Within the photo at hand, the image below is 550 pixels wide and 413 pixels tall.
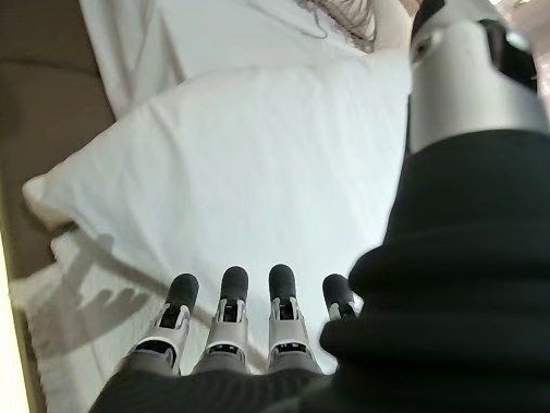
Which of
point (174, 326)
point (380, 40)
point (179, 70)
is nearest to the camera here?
point (174, 326)

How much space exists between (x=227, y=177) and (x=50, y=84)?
0.37 metres

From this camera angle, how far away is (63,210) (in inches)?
13.41

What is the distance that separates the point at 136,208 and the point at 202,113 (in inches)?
5.09

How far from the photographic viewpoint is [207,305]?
0.33 meters

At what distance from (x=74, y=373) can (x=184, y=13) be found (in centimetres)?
53.4

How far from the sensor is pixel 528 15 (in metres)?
2.13

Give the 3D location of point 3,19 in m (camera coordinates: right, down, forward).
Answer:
(-0.426, -0.296, 0.506)

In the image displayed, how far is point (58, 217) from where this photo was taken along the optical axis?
35.9cm

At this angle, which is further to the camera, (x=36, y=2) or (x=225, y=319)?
(x=36, y=2)

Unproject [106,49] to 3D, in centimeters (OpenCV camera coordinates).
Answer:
(-29.1, -27.2, 56.7)

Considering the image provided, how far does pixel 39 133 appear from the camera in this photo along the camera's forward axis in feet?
1.54

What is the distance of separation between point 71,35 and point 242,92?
0.38m

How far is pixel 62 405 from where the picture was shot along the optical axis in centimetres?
35.1

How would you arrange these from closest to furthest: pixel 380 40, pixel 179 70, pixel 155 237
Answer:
pixel 155 237
pixel 179 70
pixel 380 40

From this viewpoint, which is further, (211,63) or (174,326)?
(211,63)

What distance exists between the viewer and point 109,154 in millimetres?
347

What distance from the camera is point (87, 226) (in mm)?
334

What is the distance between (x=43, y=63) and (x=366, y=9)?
3.787 ft

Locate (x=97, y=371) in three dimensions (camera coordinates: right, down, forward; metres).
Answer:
(-0.186, 0.173, 0.354)

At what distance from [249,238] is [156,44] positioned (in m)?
0.37

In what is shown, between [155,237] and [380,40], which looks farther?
[380,40]

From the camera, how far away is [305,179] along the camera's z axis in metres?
0.39
